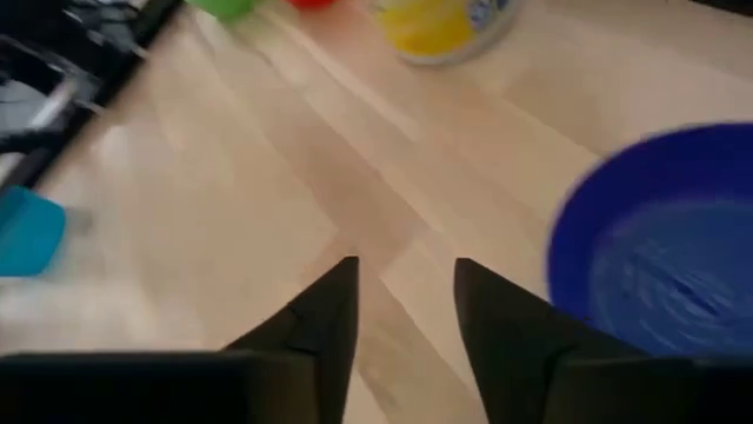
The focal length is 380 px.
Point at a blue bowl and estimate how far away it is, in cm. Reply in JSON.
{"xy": [32, 218], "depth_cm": 46.6}
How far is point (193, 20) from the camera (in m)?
0.54
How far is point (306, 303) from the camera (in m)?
0.07
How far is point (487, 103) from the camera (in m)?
0.27
